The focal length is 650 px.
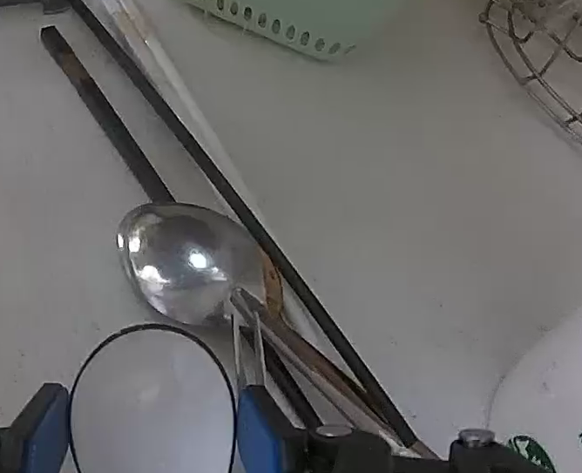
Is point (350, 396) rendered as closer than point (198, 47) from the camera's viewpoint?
Yes

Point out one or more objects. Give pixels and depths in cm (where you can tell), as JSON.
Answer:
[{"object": "metal spoon", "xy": [183, 268], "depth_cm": 21.7}, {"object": "white ceramic spoon", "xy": [157, 442]}]

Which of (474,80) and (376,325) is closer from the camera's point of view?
(376,325)

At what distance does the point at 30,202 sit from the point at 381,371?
0.452ft

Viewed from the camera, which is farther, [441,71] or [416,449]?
[441,71]

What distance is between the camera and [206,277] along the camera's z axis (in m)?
0.216

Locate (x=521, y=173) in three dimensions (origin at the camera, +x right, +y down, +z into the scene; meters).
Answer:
(0.117, -0.031, 0.315)

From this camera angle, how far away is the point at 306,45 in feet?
0.980

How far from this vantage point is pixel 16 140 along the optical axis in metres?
0.234

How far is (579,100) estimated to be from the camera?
375mm

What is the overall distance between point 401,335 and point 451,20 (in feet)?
0.750

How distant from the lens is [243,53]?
0.985 ft

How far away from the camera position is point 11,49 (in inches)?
10.25

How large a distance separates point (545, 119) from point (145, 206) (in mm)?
237

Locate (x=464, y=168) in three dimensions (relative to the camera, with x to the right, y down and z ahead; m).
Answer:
(0.083, -0.032, 0.302)

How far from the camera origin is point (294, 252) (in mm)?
243

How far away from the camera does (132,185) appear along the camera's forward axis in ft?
0.782

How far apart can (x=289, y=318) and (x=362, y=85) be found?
138mm
